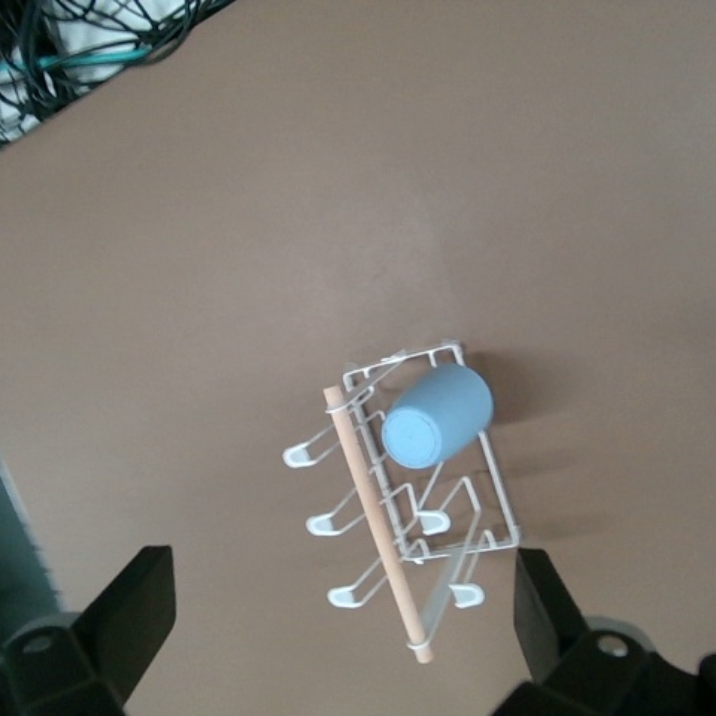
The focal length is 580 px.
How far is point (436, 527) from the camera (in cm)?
47.3
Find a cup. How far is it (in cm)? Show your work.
Pixel: (436, 419)
Endpoints: (412, 386), (462, 449)
Span in the image = √((462 - 412)² + (449 - 386)²) = 80 px
Actual span ≈ 6.8 cm
Distance = focal length × actual span / span in the image = 580 × 6.8 / 80 = 49.3 cm
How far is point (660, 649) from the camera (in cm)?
59.3
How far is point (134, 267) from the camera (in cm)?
71.4
